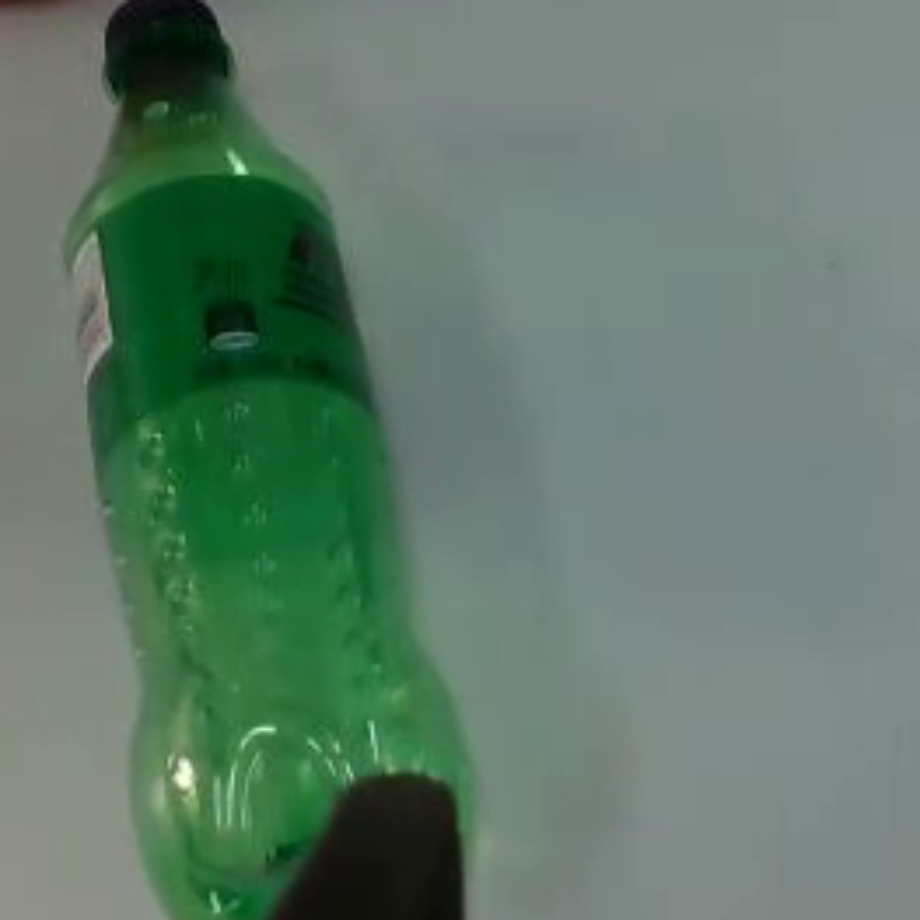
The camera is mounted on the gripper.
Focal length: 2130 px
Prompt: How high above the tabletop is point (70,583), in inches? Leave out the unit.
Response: 0.0

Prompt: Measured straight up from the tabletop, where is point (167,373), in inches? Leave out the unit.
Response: 2.5

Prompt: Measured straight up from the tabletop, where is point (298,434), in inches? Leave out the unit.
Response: 2.5

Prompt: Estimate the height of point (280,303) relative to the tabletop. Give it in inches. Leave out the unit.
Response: 2.3

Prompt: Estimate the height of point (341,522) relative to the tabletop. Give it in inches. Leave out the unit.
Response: 2.5

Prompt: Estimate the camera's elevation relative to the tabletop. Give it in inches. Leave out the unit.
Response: 15.4

